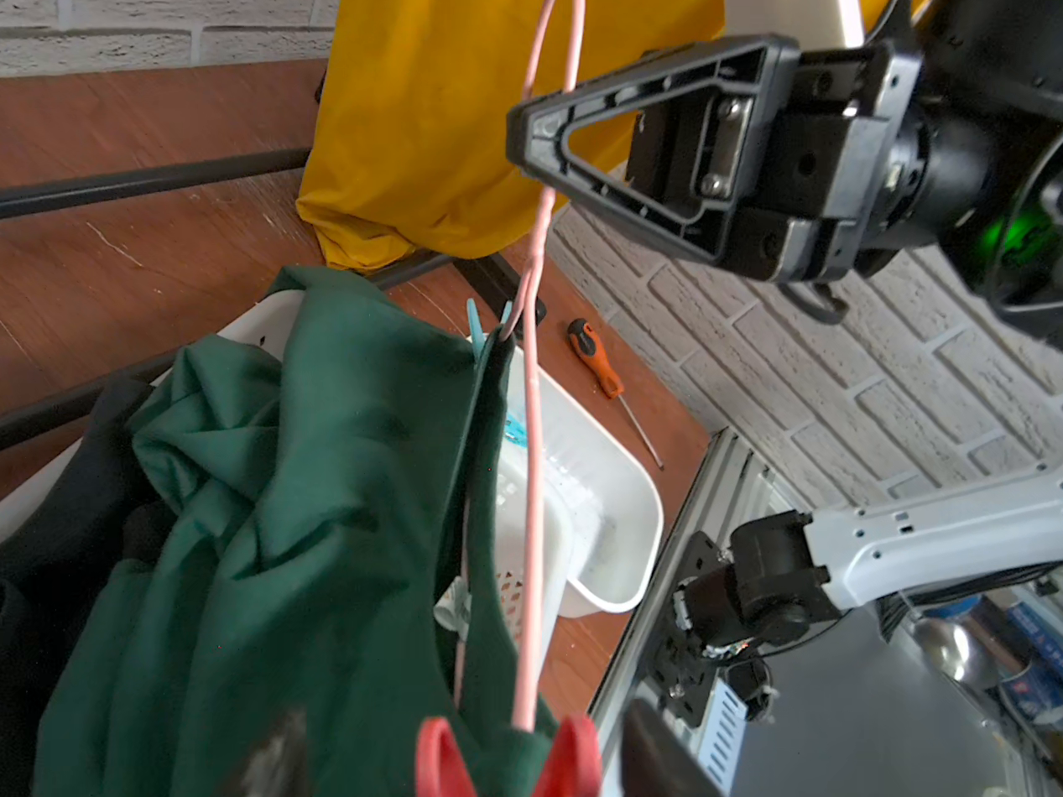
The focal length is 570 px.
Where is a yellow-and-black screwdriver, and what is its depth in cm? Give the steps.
Pixel: (585, 339)
Edge pixels: (573, 320), (662, 469)
Size in pixels = √((662 - 573)² + (469 - 320)²) = 174 px
True size ≈ 19.9 cm
Distance from the camera = focal length × true size / size in pixels = 570 × 19.9 / 174 = 65.2 cm
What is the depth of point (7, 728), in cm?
24.1
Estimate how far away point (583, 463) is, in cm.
57.4
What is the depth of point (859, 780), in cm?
56.9
